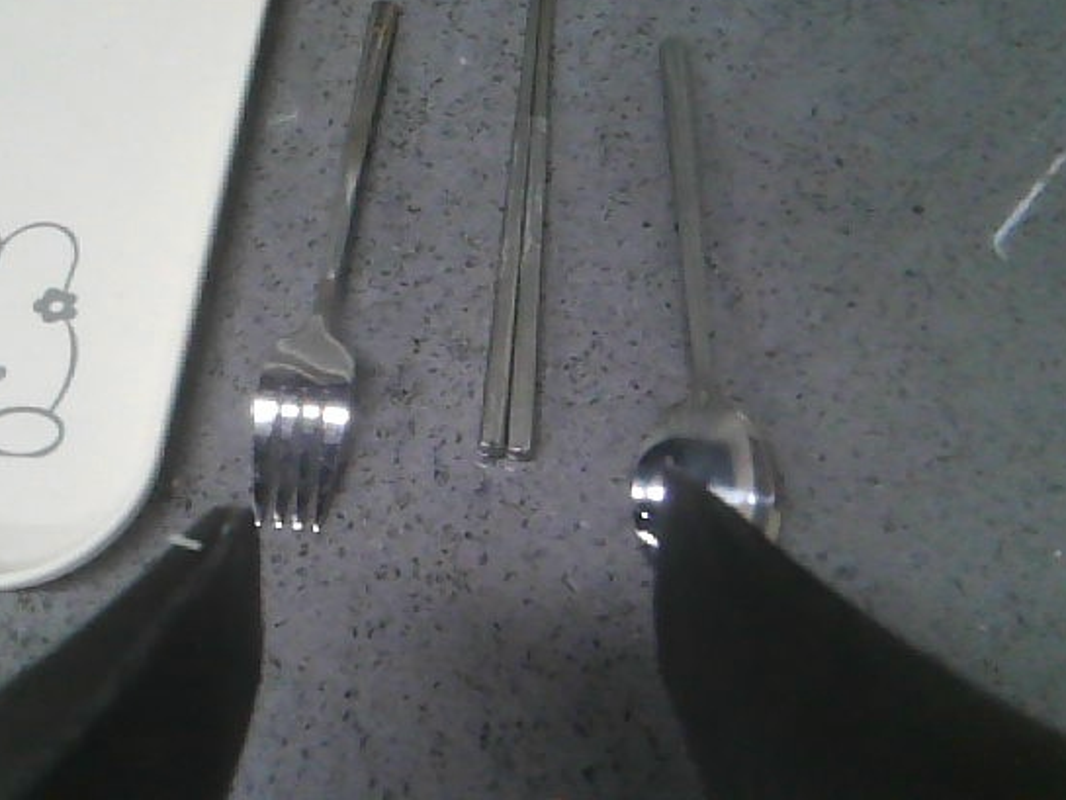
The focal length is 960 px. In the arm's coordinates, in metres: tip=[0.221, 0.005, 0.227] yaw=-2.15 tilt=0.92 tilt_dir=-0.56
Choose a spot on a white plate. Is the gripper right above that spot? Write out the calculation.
White plate: pixel (45, 22)
Going straight down, the gripper lands at: (481, 732)
Offset right in the picture ≈ -0.140 m
Offset up in the picture ≈ 0.220 m
Picture right, in the arm's axes = (cos(yaw), sin(yaw)) = (cos(-2.15), sin(-2.15)) = (-0.547, -0.837)
Picture up, in the arm's axes = (-sin(yaw), cos(yaw)) = (0.837, -0.547)
Move = offset right × picture right + offset up × picture up = -0.140 × (-0.547, -0.837) + 0.220 × (0.837, -0.547) = (0.261, -0.003) m
Goal = tip + move = (0.221, 0.005) + (0.261, -0.003) = (0.482, 0.002) m
Distance to move = √(0.261² + (-0.003)²) = 0.261 m
Lined up (within 0.02 m)? 0.261 ≥ 0.02, so no
